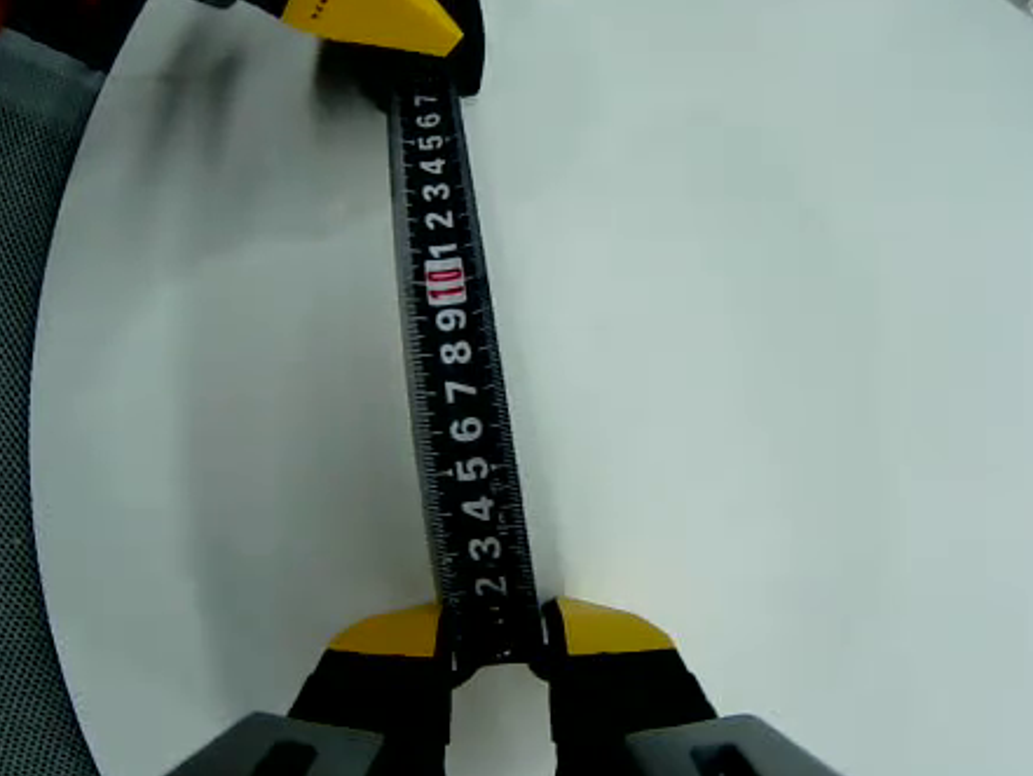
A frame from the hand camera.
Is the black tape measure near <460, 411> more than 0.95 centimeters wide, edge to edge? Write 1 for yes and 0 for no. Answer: 1
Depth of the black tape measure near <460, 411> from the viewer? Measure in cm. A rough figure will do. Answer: 12 centimeters
